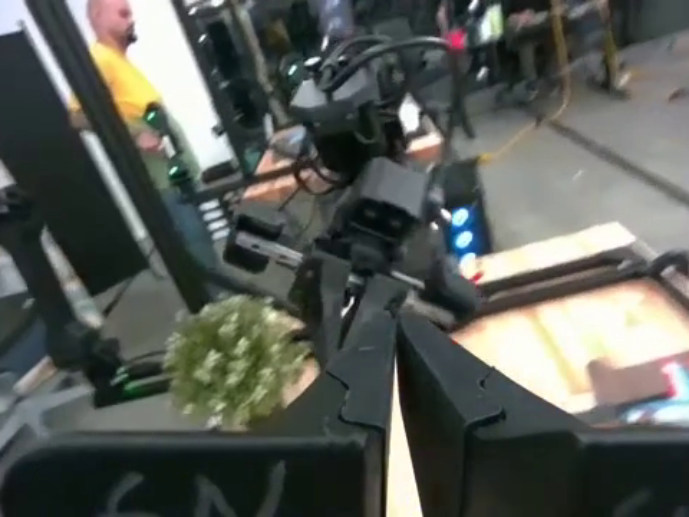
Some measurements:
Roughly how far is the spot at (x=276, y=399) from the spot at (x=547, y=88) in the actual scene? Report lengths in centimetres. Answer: About 487.1 cm, straight-line.
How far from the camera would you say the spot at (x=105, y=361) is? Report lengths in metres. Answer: About 0.840 m.
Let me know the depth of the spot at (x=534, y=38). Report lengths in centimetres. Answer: 416.4 cm, roughly.
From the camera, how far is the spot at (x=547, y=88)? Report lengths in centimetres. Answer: It's roughly 457.0 cm from the lens.
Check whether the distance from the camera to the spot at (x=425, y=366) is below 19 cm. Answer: Yes
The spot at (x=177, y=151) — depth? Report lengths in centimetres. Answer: I'd estimate 187.1 cm.
